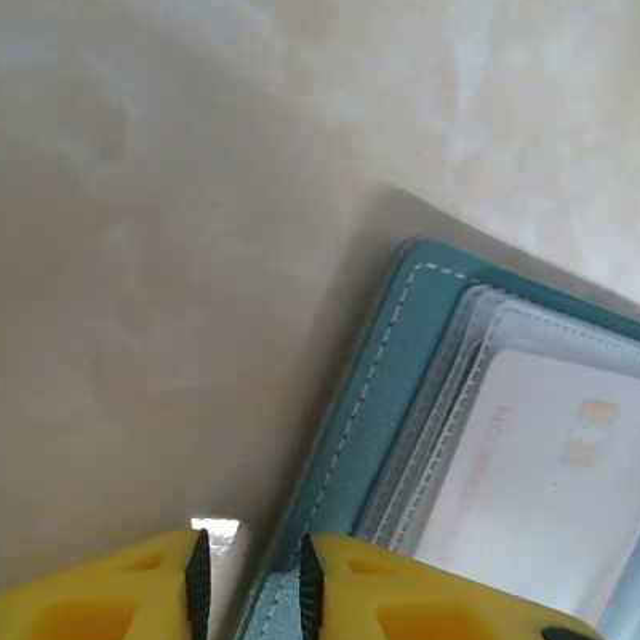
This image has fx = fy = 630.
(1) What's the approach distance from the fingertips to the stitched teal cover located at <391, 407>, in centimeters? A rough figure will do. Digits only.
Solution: 1
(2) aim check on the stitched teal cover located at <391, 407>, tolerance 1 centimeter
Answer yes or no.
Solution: no
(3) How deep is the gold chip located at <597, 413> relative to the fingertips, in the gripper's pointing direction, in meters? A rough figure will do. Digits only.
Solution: 0.02
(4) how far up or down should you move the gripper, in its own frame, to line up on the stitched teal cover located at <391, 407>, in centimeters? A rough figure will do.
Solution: 2 up
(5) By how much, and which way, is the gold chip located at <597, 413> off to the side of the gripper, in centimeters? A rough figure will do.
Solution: 6 to the right
